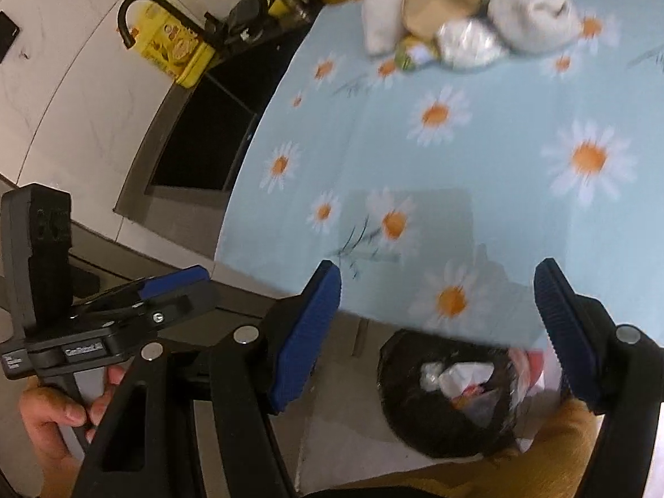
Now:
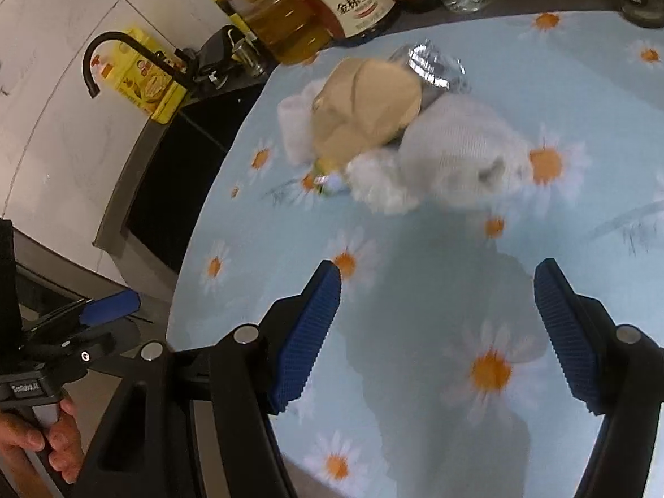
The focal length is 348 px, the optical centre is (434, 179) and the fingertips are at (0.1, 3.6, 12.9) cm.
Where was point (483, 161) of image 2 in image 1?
[556, 4]
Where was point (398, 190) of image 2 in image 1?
[489, 36]
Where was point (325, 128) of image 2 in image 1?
[419, 3]
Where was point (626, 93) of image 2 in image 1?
out of view
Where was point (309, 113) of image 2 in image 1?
out of view
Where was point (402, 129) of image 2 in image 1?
out of view
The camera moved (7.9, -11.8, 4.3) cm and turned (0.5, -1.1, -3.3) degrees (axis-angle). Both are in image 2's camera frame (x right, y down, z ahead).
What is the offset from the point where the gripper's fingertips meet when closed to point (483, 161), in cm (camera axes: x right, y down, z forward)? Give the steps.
Match in image 1: (556, 4)
Lens distortion: too large to triangulate
Estimated depth ≈ 18.4 cm
Right of the camera = (x − centre x) × depth ÷ focal length = (483 − 434) × 18.4 ÷ 348 = 2.6 cm
Down from the camera = (y − centre y) × depth ÷ focal length = (161 − 179) × 18.4 ÷ 348 = -1.0 cm
Offset = (right, down, depth) − fingertips = (2.6, -1.0, 18.4) − (0.1, 3.6, 12.9) = (2.5, -4.6, 5.5) cm
Between the fingers? no
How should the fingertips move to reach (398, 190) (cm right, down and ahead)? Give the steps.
Match in image 1: (489, 36)
Lens distortion: too large to triangulate
Estimated depth ≈ 22.1 cm
Right of the camera = (x − centre x) × depth ÷ focal length = (398 − 434) × 22.1 ÷ 348 = -2.3 cm
Down from the camera = (y − centre y) × depth ÷ focal length = (190 − 179) × 22.1 ÷ 348 = 0.7 cm
Offset = (right, down, depth) − fingertips = (-2.3, 0.7, 22.1) − (0.1, 3.6, 12.9) = (-2.4, -2.9, 9.2) cm
Between the fingers? no
